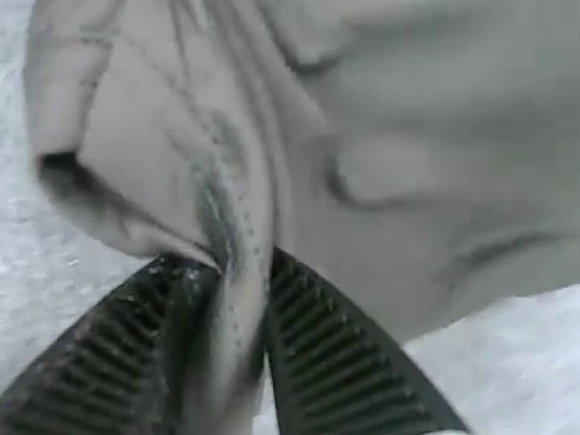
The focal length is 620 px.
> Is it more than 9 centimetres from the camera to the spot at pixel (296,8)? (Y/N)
Y
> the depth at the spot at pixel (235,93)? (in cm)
15 centimetres
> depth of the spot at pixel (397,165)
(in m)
0.18 metres
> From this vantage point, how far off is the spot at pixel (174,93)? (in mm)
144 millimetres
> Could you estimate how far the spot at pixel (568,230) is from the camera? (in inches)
8 inches
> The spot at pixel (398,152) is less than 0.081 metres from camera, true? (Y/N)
N
